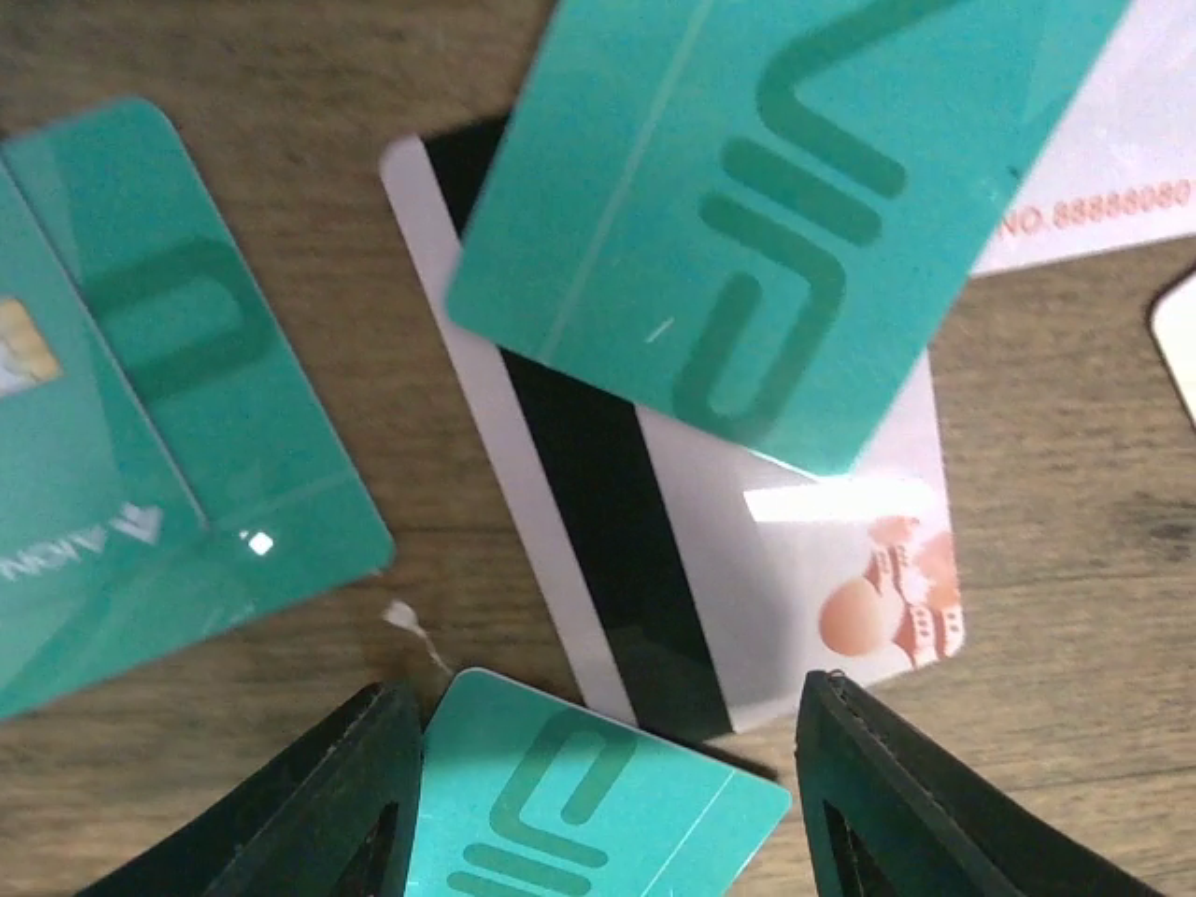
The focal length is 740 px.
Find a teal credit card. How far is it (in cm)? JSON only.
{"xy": [744, 200], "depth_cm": 7.9}
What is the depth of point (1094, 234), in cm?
8.7
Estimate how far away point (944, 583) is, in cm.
10.1
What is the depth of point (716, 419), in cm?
8.7
